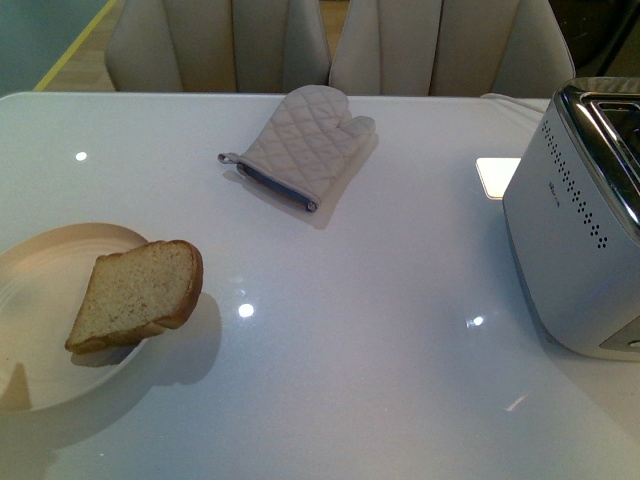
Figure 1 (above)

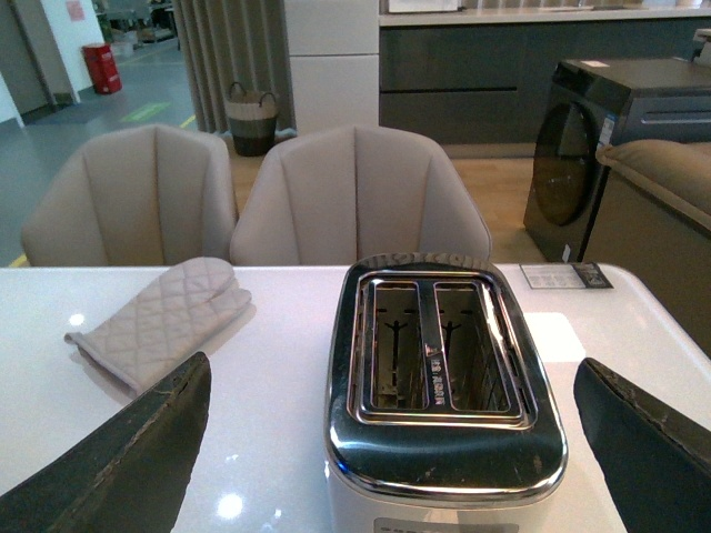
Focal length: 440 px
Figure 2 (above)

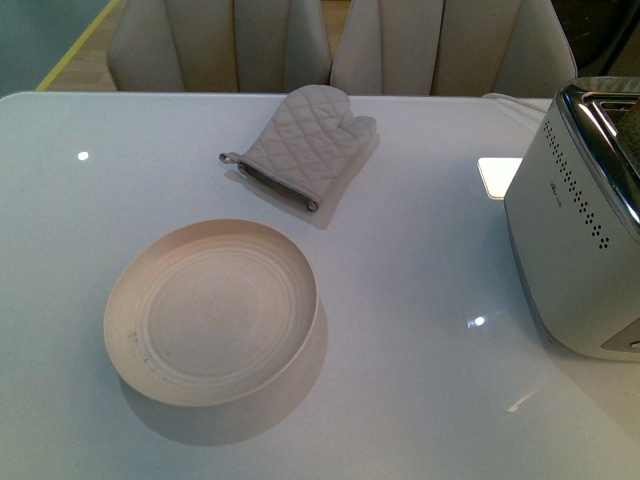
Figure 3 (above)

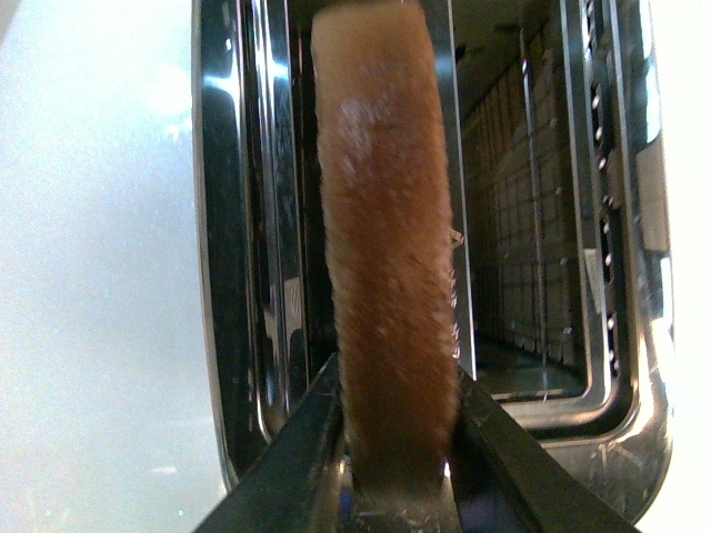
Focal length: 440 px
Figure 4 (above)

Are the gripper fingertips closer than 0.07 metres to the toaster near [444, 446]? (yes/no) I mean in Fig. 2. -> no
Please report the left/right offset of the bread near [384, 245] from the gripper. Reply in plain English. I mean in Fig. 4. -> It's 0.003 metres left.
